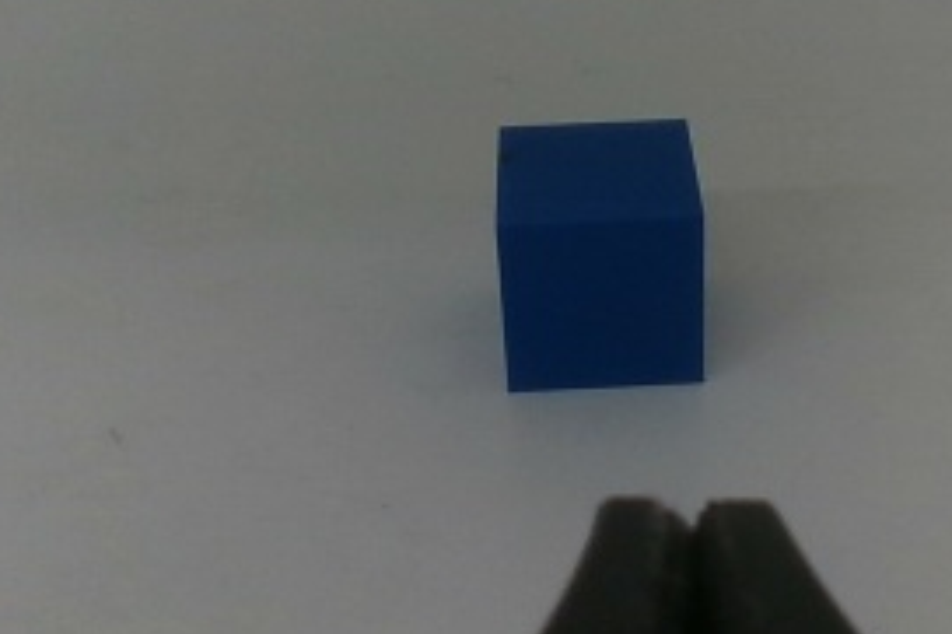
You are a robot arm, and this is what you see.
1. What is the longest dimension of the blue cube at pixel [600, 250]? Tell me briefly.
Looks like 70 mm.
2. How wide must the gripper open to fit around the blue cube at pixel [600, 250]? Tell me briefly.
Somewhere near 49 mm.
3. From this vantage point, how far off is the blue cube at pixel [600, 250]? Tell me briefly.
Close to 382 mm.
